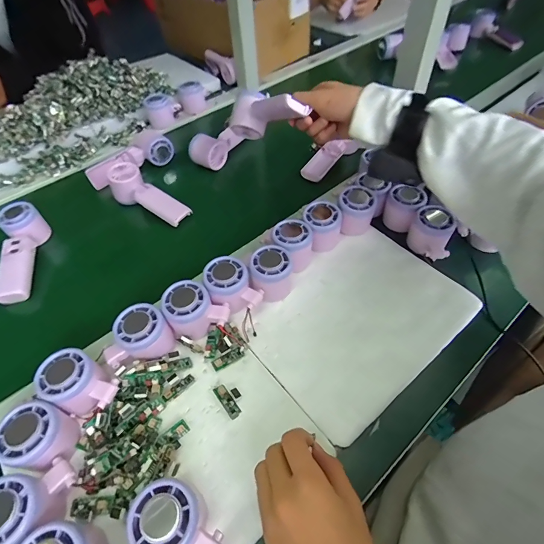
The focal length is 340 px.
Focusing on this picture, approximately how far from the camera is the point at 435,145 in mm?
390

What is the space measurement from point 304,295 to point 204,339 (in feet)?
0.466

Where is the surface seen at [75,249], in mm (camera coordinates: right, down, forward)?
(-340, -39, 593)

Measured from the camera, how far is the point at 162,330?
1.294 feet

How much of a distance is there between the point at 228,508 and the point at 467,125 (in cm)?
46.7

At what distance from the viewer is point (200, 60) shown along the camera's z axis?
94.4 centimetres

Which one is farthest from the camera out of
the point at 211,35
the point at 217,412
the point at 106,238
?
the point at 211,35

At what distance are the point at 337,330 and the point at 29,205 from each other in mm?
513

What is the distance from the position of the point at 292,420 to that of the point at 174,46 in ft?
3.565

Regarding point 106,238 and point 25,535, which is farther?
point 106,238

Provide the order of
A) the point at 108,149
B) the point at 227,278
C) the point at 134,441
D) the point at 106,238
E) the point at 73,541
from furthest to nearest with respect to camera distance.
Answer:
1. the point at 108,149
2. the point at 106,238
3. the point at 227,278
4. the point at 134,441
5. the point at 73,541

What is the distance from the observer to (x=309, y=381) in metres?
0.399

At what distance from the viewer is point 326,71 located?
112.8cm

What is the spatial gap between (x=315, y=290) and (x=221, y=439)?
0.707ft

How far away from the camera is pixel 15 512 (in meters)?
0.280

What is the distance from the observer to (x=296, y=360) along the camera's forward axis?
16.25 inches

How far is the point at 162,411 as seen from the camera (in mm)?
375

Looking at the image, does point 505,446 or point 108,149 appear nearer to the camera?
point 505,446

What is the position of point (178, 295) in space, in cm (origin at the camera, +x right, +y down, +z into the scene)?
(-10.9, 2.7, 39.9)

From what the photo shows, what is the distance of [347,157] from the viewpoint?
2.232 feet

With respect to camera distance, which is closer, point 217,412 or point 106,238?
point 217,412

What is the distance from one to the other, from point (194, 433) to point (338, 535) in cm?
17.6

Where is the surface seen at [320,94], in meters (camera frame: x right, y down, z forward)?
(0.063, -0.230, 0.444)
